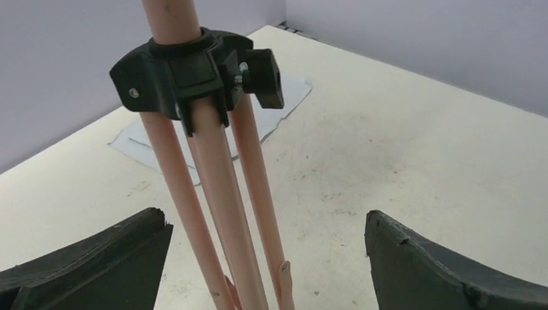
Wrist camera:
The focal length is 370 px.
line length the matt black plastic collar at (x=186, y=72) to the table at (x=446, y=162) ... 492 mm
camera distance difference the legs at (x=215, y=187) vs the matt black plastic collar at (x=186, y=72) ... 27 mm
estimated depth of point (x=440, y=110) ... 629 mm
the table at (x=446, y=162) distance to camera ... 540 mm
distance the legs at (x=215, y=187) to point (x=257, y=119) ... 480 mm
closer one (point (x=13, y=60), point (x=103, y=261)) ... Point (x=103, y=261)
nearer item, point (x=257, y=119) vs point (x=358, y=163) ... Point (x=358, y=163)
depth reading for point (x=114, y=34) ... 642 mm
